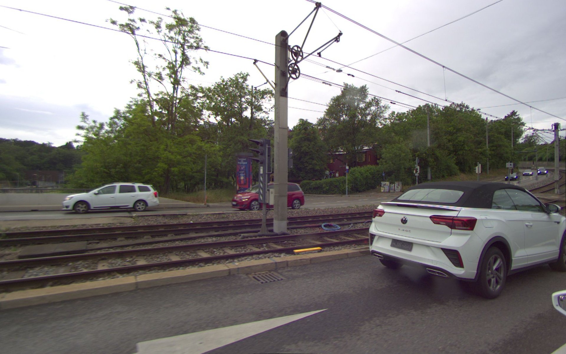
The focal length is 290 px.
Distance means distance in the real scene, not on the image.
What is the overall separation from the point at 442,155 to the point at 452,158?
7.47m

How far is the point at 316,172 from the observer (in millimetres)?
45407

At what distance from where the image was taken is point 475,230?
12.1ft

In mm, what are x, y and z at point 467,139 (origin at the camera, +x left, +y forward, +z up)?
(-31574, 50192, 6552)

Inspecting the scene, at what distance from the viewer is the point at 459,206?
3.59 meters

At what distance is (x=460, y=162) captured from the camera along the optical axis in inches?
2128

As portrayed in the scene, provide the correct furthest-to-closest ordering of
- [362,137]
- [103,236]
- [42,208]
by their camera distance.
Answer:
1. [362,137]
2. [42,208]
3. [103,236]

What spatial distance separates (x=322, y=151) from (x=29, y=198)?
37.6 m

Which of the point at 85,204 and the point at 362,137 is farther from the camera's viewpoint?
the point at 362,137

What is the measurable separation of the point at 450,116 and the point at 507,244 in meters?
55.9

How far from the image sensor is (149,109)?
2169 cm

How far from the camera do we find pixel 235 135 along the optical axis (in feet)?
115

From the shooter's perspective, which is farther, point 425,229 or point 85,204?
point 85,204

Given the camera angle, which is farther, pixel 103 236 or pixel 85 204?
pixel 85 204

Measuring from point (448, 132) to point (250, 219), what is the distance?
2011 inches

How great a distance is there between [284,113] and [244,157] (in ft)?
53.9

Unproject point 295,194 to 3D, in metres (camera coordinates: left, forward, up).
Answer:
(-0.61, 17.69, -0.92)

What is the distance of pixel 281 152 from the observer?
9.65m

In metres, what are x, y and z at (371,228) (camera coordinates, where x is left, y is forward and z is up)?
(-1.07, 3.58, -0.58)

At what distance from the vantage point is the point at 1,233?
9.00 m

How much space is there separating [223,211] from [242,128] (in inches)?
763

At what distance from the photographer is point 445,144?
45506mm

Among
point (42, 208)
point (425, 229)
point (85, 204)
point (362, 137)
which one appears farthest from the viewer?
point (362, 137)
